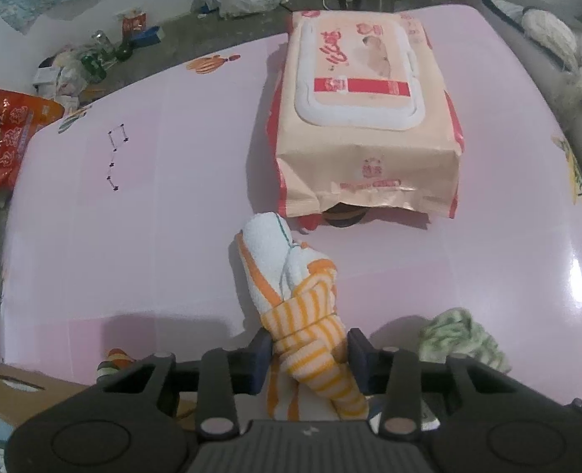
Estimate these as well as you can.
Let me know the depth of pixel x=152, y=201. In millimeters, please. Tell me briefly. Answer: The camera's distance to pixel x=152, y=201 comes out to 227 mm.
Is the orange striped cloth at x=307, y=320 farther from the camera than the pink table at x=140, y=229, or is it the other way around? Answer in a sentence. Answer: Between the orange striped cloth at x=307, y=320 and the pink table at x=140, y=229, the one lying at greater depth is the pink table.
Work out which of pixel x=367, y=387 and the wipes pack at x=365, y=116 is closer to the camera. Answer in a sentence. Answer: From the camera's viewpoint, the closer of pixel x=367, y=387 and the wipes pack at x=365, y=116 is pixel x=367, y=387.
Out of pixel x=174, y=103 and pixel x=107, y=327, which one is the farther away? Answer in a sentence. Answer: Between pixel x=174, y=103 and pixel x=107, y=327, the more distant from the lens is pixel x=174, y=103.
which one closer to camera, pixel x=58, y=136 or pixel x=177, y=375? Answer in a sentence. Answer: Of pixel x=58, y=136 and pixel x=177, y=375, the shallower in depth is pixel x=177, y=375.
